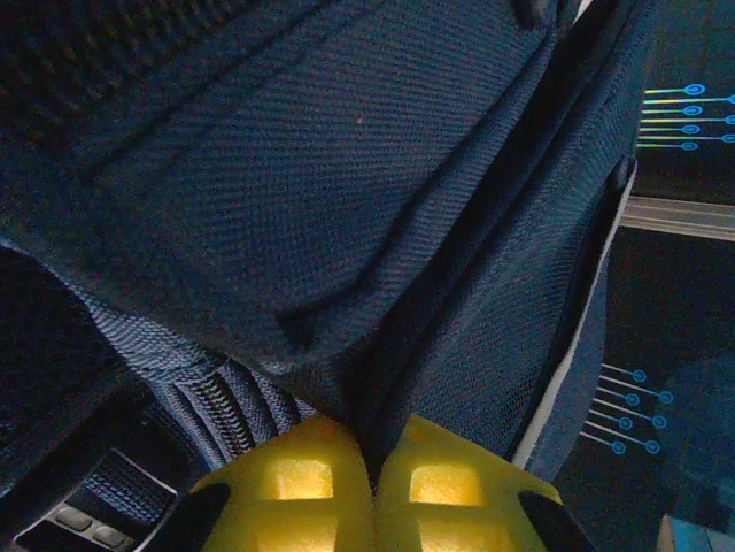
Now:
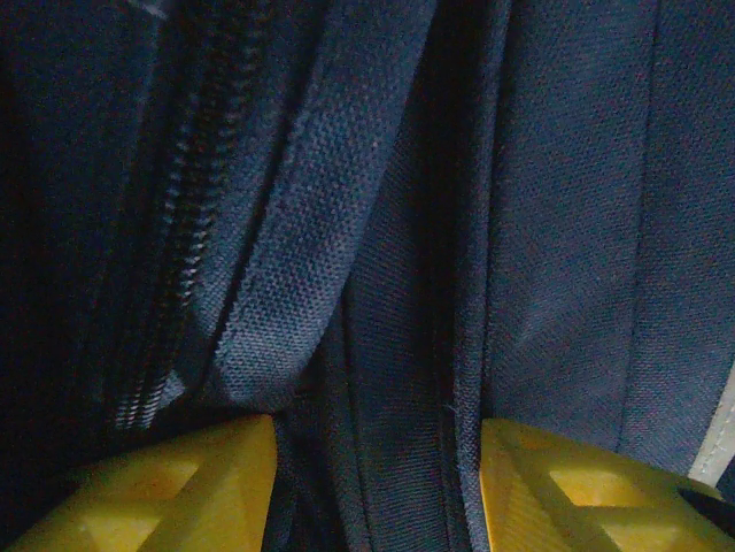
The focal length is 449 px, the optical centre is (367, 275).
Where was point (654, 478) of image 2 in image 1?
on the gripper
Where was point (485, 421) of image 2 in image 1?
on the gripper
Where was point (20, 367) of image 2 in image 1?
out of view
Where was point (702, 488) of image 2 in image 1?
on the gripper
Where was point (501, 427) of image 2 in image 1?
on the gripper
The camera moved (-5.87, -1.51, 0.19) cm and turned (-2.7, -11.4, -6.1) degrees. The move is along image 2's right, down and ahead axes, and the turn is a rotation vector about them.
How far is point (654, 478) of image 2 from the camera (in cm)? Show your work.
Same point in image 1: it moves with the camera, so can't triangulate
Depth ≈ 6.5 cm
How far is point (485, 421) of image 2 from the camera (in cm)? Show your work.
Same point in image 1: it moves with the camera, so can't triangulate
Depth ≈ 8.6 cm
